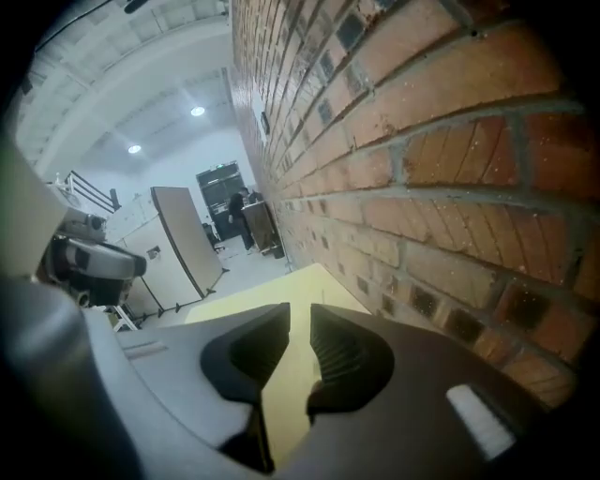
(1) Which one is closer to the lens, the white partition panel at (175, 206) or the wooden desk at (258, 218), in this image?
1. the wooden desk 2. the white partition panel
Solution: 2.
